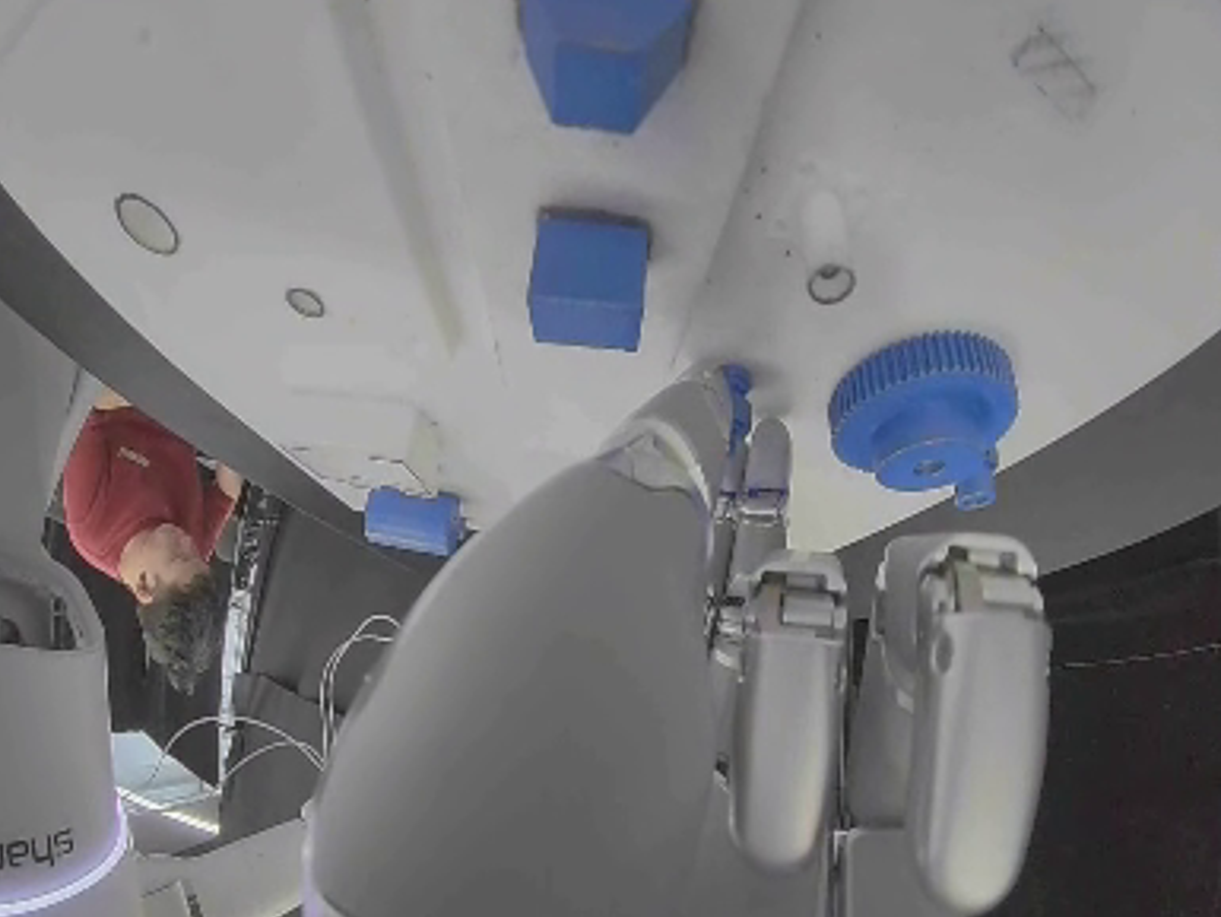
<question>Which has more distance from the camera: the blue block at (588,271) or the blue gear at (921,414)?</question>
<answer>The blue gear, I'd say.</answer>
<question>Please work out how wide the blue block at (588,271) is.</question>
<answer>About 0.8 in across.</answer>
<question>What is the true 3D distance from the blue gear at (921,414) to the blue block at (588,271)?</question>
<answer>That's roughly 3.8 in.</answer>
